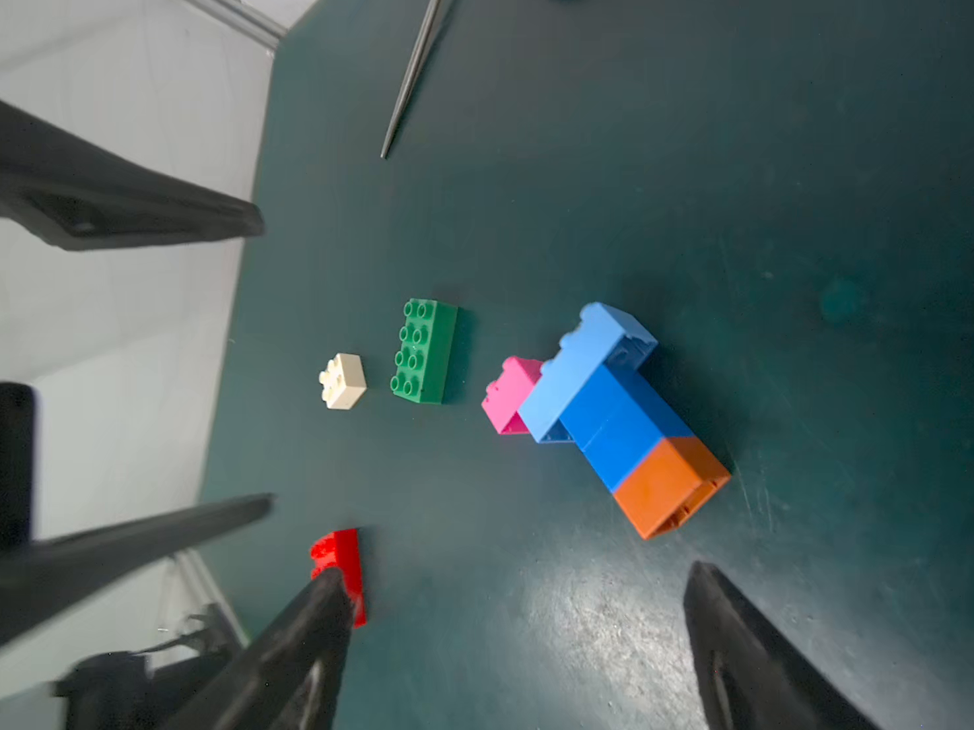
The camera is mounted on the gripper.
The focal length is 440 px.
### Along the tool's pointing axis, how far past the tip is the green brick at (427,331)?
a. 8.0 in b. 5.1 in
a. 8.0 in

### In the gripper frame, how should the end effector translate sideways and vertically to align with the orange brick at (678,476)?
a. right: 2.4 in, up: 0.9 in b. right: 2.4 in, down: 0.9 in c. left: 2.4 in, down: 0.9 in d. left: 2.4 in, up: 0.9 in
b. right: 2.4 in, down: 0.9 in

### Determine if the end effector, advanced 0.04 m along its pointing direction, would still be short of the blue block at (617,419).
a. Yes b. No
a. Yes

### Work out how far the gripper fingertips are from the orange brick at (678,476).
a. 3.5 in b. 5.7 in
a. 3.5 in

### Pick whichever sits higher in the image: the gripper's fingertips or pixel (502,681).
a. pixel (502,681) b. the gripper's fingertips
b. the gripper's fingertips

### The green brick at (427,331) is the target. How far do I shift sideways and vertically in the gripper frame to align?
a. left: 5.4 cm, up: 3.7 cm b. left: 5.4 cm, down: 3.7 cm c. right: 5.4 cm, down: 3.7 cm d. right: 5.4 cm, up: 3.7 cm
b. left: 5.4 cm, down: 3.7 cm

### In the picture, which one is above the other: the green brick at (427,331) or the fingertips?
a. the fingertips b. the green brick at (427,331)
b. the green brick at (427,331)

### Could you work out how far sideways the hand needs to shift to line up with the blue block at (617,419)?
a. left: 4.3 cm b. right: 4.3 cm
b. right: 4.3 cm

